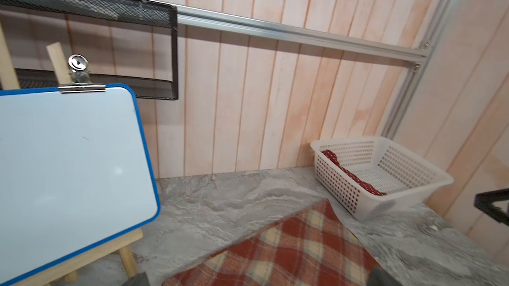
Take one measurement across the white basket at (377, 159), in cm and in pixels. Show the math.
Actual size ≈ 35.2 cm
Opposite edges: (320, 181), (445, 171)
Size in pixels = √((445 − 320)² + (181 − 171)²) = 125 px
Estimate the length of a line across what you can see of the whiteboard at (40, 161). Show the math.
Actual size ≈ 21.2 cm
Opposite edges: (36, 89), (47, 267)
Size in pixels = √((47 − 36)² + (267 − 89)²) = 178 px
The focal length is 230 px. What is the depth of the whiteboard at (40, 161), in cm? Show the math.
Depth = focal length × actual size ÷ size in pixels = 230 × 21.2 ÷ 178 = 27.4 cm
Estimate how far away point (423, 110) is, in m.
0.73
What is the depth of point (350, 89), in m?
0.70
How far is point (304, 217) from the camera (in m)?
0.53
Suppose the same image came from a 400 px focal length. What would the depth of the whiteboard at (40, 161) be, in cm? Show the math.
Depth = focal length × actual size ÷ size in pixels = 400 × 21.2 ÷ 178 = 47.6 cm
